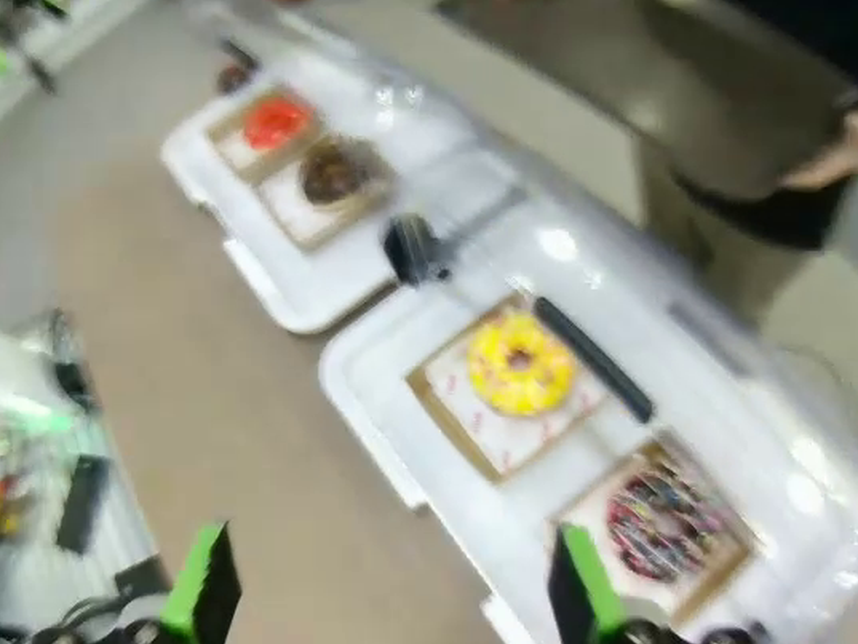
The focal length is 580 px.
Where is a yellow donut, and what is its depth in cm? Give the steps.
Location: (521, 369)
Endpoints: (479, 328), (556, 405)
Size in pixels = √((556 − 479)² + (405 − 328)²) = 109 px
Real size ≈ 9.7 cm
Depth = focal length × real size / size in pixels = 580 × 9.7 / 109 = 51.6 cm
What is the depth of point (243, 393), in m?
0.598
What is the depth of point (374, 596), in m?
0.473
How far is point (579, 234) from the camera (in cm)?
54.1
